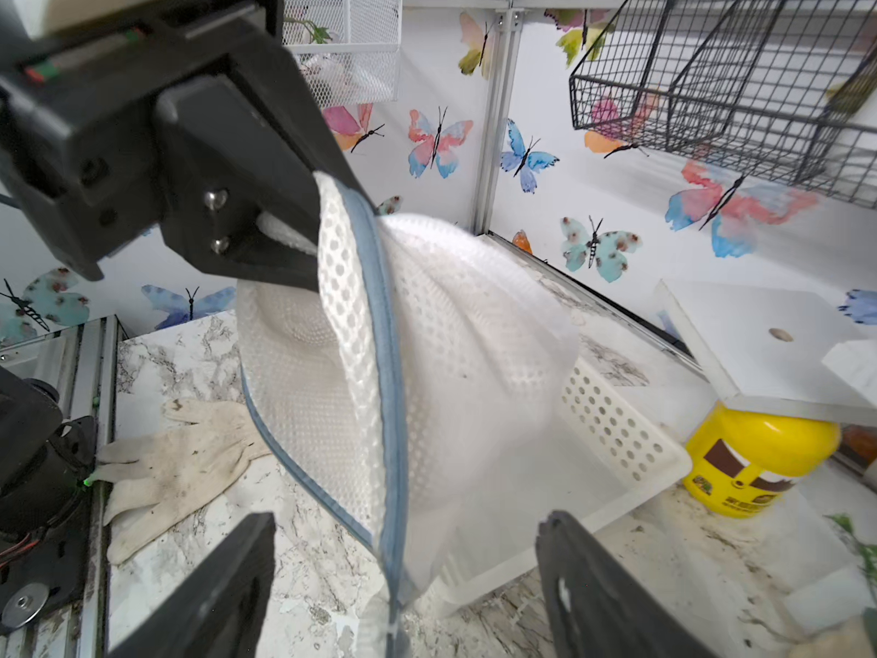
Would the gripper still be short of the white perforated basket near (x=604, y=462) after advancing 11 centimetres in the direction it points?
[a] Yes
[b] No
a
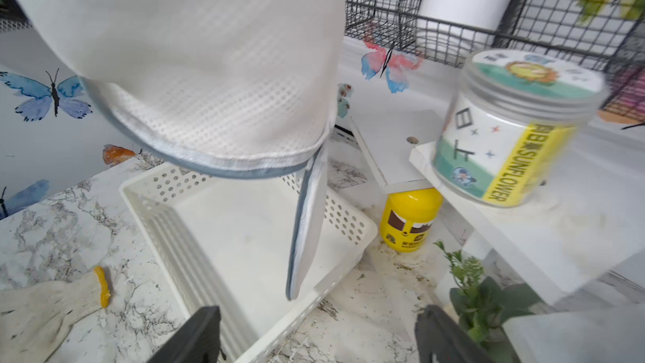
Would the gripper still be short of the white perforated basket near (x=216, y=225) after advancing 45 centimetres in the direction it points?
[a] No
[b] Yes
a
